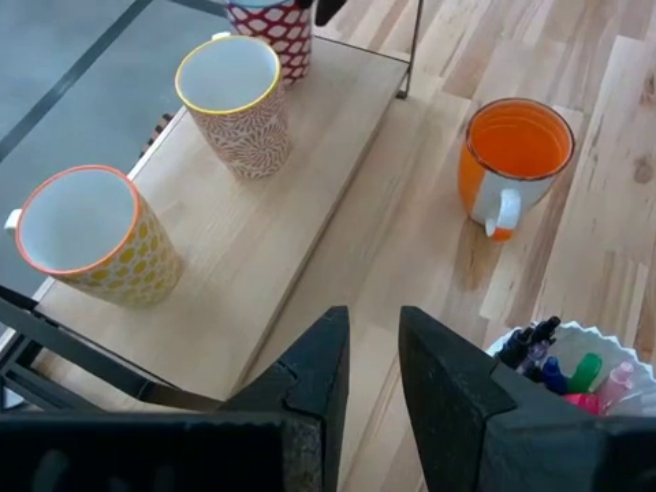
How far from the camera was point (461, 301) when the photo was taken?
16.16 inches

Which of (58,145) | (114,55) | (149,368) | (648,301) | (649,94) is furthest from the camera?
(114,55)

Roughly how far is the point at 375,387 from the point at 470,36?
455mm

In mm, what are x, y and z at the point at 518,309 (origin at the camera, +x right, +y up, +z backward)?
(176, -59, -403)

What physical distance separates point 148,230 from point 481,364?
11.38 inches

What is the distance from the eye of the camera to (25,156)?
167.9 cm

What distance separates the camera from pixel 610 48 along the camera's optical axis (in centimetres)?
53.5

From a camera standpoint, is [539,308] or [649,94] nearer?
[539,308]

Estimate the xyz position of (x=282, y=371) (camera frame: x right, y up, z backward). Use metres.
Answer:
(-0.007, -0.020, -0.071)

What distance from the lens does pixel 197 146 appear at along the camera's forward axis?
0.456m

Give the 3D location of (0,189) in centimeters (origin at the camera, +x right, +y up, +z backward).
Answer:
(-118.5, 20.5, -161.9)

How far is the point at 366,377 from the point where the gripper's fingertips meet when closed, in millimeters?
295

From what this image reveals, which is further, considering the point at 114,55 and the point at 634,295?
the point at 114,55

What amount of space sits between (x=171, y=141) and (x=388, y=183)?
23.1 cm

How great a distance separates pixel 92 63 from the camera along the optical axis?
73.52 inches

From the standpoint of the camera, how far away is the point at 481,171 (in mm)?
359

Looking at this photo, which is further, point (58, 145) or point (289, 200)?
point (58, 145)

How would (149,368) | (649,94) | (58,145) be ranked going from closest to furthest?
(149,368) < (649,94) < (58,145)

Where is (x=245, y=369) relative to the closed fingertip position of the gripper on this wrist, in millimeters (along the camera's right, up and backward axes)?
(-80, -81, -252)

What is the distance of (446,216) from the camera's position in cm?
45.1

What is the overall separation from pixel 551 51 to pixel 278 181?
1.271 feet

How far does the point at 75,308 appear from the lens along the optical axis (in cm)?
39.0

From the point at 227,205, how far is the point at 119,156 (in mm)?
1411

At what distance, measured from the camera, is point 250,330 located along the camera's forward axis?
1.218ft

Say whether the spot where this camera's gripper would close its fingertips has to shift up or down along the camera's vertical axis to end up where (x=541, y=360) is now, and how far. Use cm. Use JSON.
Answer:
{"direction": "down", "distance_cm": 4.8}

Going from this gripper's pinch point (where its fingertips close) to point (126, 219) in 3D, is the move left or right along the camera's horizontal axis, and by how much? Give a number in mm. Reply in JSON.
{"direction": "left", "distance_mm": 156}

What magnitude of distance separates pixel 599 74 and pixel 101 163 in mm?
1599
